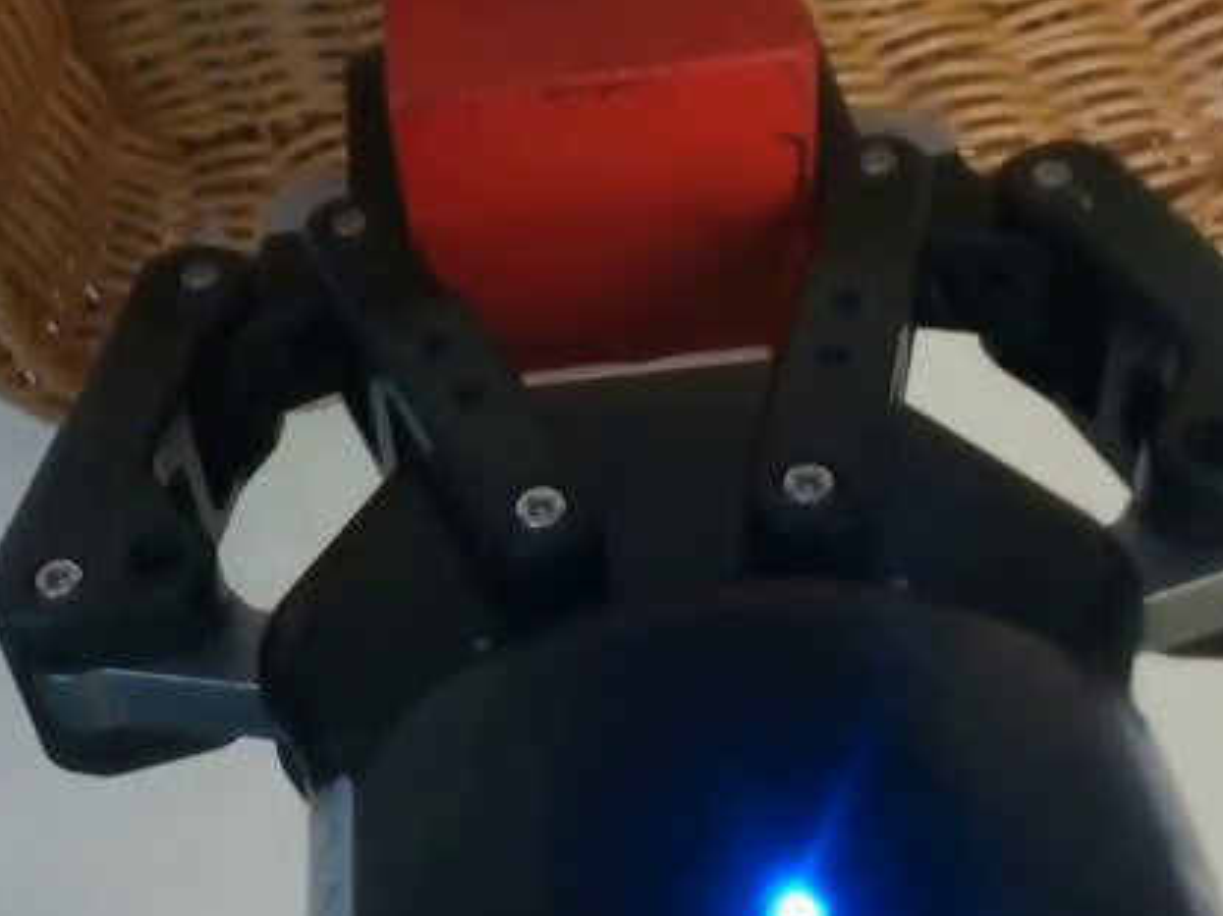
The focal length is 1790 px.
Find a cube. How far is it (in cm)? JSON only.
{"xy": [596, 101], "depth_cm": 17.0}
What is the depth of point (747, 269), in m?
0.183
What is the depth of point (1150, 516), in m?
0.150
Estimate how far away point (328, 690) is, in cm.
13.7
